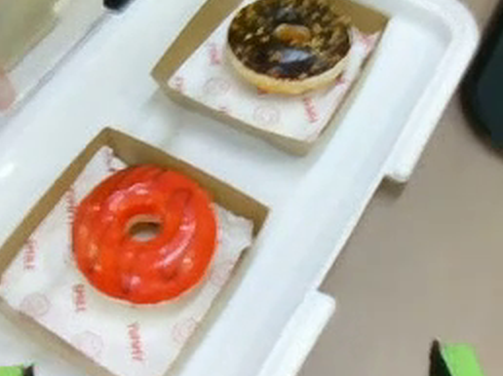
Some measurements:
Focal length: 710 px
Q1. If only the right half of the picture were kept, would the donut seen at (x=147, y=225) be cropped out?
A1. yes

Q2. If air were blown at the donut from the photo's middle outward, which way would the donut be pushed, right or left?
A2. left

